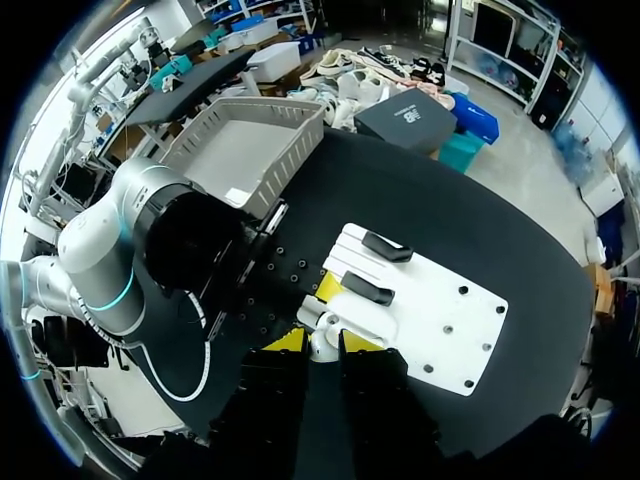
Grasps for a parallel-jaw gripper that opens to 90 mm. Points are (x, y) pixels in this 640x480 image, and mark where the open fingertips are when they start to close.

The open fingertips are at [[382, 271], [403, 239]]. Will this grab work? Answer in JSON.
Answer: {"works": true}

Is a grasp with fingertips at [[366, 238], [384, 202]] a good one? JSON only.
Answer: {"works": false, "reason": "finger_hits_object"}

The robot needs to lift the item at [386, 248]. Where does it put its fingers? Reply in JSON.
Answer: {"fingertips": [[378, 265], [391, 239]]}

